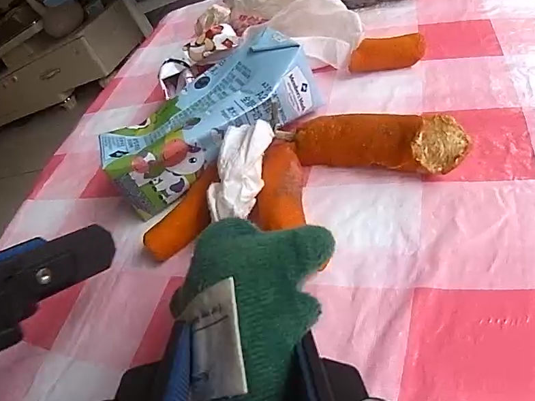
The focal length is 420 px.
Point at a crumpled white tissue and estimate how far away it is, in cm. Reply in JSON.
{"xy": [241, 161], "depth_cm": 17.8}
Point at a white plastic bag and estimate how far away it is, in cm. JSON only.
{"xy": [309, 11], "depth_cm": 22.5}
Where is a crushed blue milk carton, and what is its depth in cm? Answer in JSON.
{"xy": [200, 120], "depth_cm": 20.8}
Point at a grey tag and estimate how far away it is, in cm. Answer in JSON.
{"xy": [218, 345], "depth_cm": 10.2}
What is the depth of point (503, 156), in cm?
16.2
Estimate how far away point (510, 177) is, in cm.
15.3
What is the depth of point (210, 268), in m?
0.117
